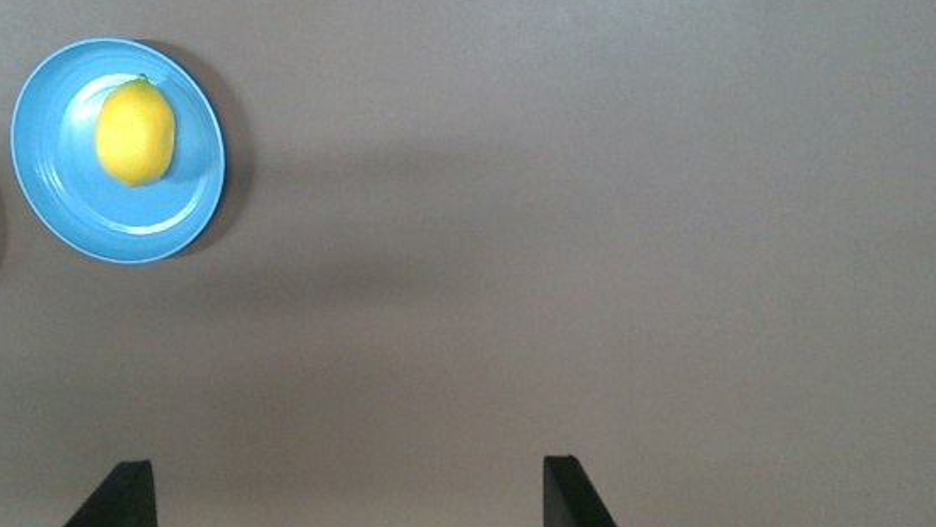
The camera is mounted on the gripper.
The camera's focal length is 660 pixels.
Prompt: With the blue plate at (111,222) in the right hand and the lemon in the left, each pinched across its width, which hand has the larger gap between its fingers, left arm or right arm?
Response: right arm

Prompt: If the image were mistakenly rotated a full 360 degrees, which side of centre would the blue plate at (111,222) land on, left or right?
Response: left

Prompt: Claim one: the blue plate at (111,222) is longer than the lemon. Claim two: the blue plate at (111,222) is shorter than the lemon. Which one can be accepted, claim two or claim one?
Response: claim one

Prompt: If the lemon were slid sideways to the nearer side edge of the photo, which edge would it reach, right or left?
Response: left

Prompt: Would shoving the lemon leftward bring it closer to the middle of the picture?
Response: no

